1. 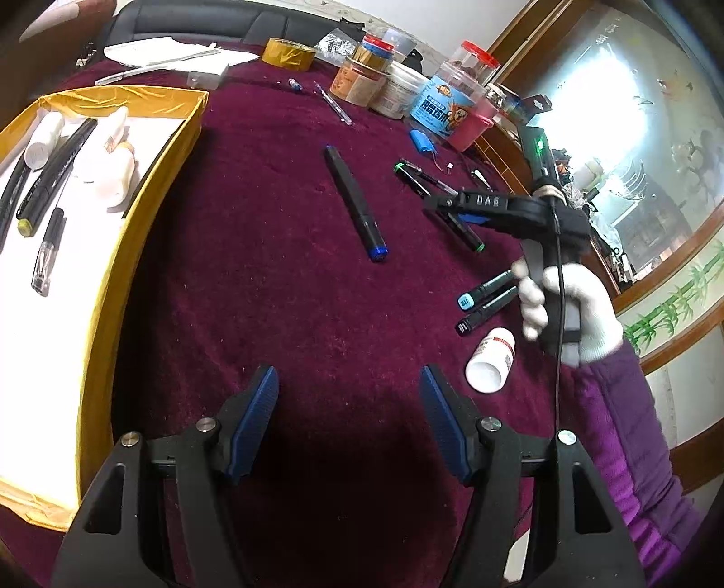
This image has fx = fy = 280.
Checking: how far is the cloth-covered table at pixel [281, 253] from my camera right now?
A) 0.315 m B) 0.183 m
B) 0.183 m
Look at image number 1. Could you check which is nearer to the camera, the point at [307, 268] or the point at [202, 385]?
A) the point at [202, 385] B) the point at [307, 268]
A) the point at [202, 385]
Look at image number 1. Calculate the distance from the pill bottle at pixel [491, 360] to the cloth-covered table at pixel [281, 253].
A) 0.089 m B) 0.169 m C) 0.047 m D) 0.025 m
B) 0.169 m
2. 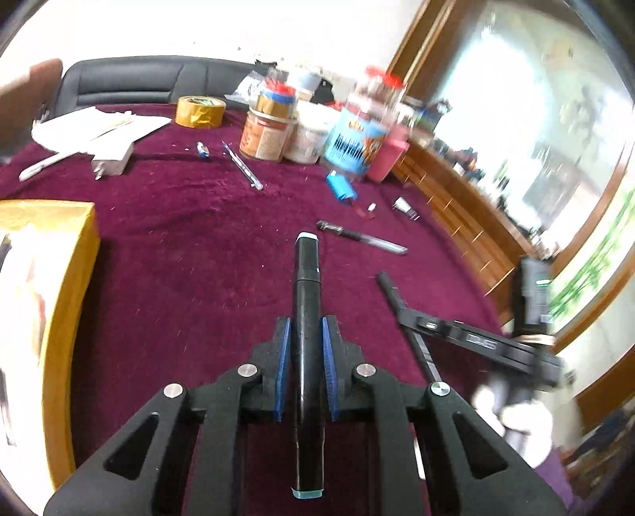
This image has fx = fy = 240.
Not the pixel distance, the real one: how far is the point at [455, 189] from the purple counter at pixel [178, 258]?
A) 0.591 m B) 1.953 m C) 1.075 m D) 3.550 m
C) 1.075 m
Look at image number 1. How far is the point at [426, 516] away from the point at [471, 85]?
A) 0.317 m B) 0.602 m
B) 0.602 m
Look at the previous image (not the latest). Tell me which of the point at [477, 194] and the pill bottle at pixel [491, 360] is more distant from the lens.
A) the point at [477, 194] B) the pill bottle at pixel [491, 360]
A) the point at [477, 194]
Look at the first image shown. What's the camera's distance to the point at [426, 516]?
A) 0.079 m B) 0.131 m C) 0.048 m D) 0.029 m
B) 0.131 m
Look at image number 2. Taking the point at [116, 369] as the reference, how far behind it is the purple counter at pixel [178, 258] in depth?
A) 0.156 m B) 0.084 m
B) 0.084 m
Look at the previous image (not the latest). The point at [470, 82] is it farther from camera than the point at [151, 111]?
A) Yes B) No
A) Yes
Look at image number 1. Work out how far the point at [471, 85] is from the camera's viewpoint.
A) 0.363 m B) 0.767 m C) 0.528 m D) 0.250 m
A) 0.363 m
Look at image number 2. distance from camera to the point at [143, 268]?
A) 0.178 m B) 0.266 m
A) 0.178 m
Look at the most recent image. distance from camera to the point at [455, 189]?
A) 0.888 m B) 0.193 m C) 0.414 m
A) 0.888 m
